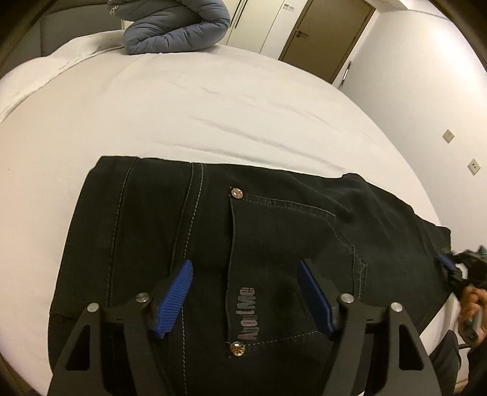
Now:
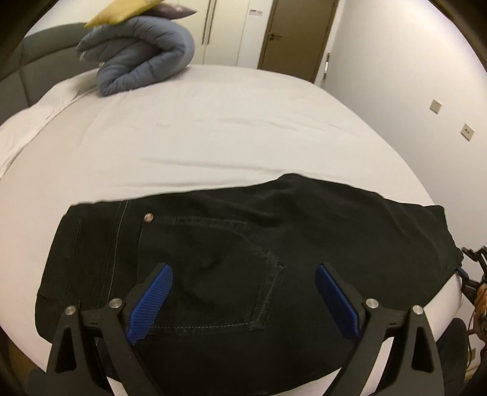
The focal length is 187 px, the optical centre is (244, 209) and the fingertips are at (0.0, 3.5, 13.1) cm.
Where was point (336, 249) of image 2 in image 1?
[391, 252]
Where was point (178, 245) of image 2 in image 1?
[280, 234]
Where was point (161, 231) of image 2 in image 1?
[258, 213]
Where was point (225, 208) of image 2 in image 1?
[320, 198]
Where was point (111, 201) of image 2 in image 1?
[172, 160]
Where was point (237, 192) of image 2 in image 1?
[318, 183]
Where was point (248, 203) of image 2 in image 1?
[333, 196]
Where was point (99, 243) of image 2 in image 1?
[163, 221]
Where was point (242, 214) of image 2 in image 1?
[333, 206]
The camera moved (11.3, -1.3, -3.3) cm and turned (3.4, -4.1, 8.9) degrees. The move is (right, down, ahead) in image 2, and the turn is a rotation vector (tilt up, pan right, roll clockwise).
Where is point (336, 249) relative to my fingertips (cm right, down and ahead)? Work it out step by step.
Same point in image 1: (391, 252)
Lens distortion: too large to triangulate
Estimated depth ≈ 20.9 cm
Right of the camera ≈ 11.5 cm
Down from the camera ≈ 5.0 cm
From the fingertips = (right, down, depth) − fingertips = (11.5, 5.0, 20.9) − (0.0, 3.5, 13.1) = (11.5, 1.5, 7.8) cm
Would the fingertips close on that exact spot? no
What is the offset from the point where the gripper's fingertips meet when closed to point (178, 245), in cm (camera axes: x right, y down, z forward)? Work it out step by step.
Same point in image 1: (280, 234)
Lens distortion: small
Corrected for the turn = (280, 234) rotated by (-3.4, 4.1, -8.9) degrees = (299, 239)
Disparity in x = 299 − 178 = 121 px
Pixels from centre = 299 − 244 = 55 px
Depth = (focal length × move right − pixels from centre × move ahead) / disparity = (187 × 11.3 − 55 × (-3.3)) / 121 = (2113.1 − (-181.5)) / 121 = 2294.6 / 121 = 19.0 cm
Right of the camera ≈ -7.0 cm
Down from the camera ≈ 3.9 cm
From the fingertips = (right, down, depth) − fingertips = (-7.0, 3.9, 19.0) − (0.0, 3.5, 13.1) = (-7.0, 0.4, 5.9) cm
Would the fingertips close on that exact spot? no
